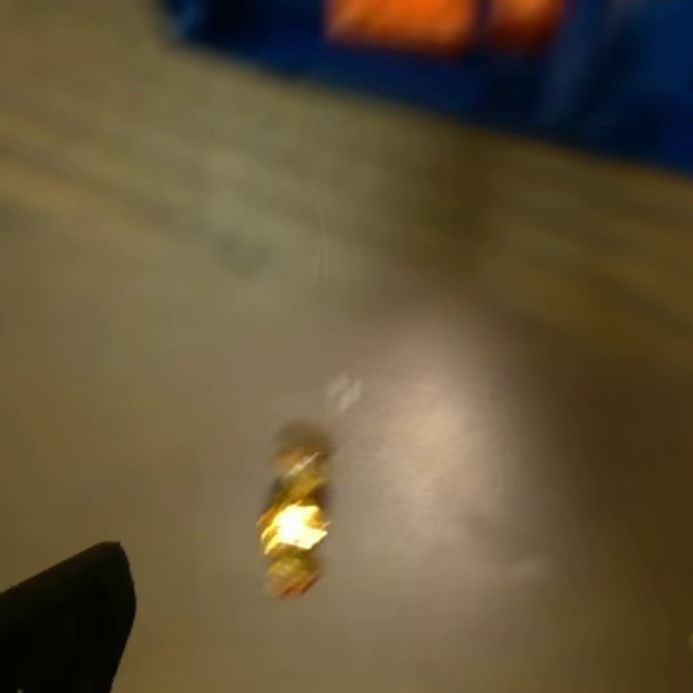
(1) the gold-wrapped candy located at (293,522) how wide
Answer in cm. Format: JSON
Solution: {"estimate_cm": 2.0}
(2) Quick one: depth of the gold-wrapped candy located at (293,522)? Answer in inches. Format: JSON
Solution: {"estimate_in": 8.7}
